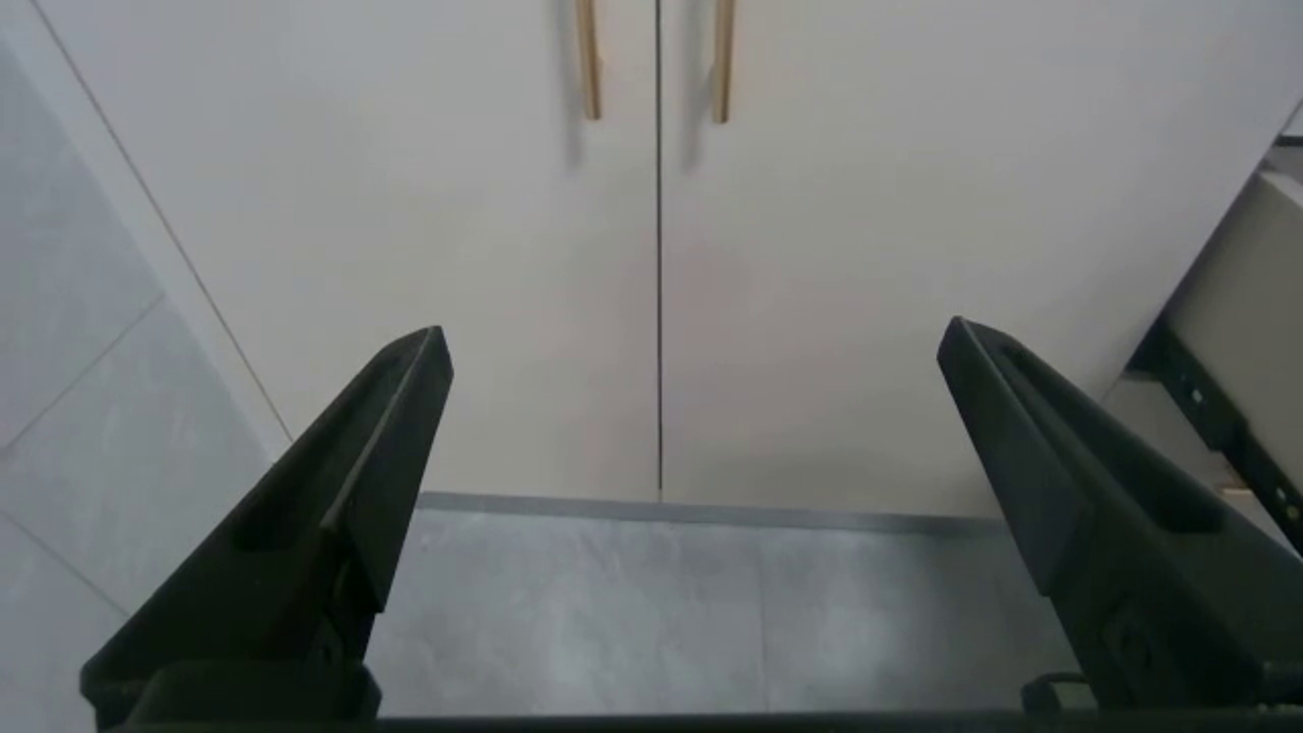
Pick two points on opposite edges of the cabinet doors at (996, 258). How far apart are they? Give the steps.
Actual size: about 38.0 cm
Edge pixels: (664, 258), (1194, 258)
Size in the image = 1194 - 664 = 530 px
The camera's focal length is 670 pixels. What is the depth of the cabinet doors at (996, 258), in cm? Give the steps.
Distance = focal length * actual size / size in the image = 670 * 38.0 / 530 = 48.0 cm
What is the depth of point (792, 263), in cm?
48.6
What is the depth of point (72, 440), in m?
0.440
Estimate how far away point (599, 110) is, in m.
0.399
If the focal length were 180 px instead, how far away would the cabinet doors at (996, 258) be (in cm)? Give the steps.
Distance = focal length * actual size / size in the image = 180 * 38.0 / 530 = 12.9 cm
